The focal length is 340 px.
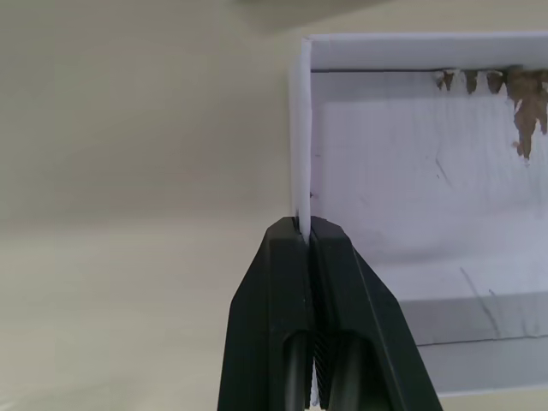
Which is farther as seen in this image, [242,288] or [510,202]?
[510,202]

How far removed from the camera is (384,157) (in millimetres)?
111

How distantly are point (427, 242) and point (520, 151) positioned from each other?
0.044 m

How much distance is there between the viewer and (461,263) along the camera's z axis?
11.8cm

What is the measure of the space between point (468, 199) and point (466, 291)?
0.034m

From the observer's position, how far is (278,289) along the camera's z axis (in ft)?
0.210

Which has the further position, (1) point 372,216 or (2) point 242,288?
(1) point 372,216

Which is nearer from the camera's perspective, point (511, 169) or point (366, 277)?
point (366, 277)

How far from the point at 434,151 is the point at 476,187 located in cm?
2.0

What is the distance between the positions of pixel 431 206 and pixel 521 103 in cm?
4.5

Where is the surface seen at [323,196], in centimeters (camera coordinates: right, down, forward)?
(1.7, -0.3, 11.1)

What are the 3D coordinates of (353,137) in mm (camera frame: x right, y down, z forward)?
(27, -22, 110)

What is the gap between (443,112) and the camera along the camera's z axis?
110 mm

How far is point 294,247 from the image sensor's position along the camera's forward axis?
73 mm

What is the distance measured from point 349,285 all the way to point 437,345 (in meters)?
0.079

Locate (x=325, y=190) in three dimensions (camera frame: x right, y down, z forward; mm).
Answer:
(18, -5, 111)

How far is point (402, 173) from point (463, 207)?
2.5 centimetres

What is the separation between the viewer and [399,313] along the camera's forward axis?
0.206 feet

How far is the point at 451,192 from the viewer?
114mm

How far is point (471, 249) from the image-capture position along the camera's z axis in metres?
0.118

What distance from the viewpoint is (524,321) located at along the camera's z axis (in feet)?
0.400
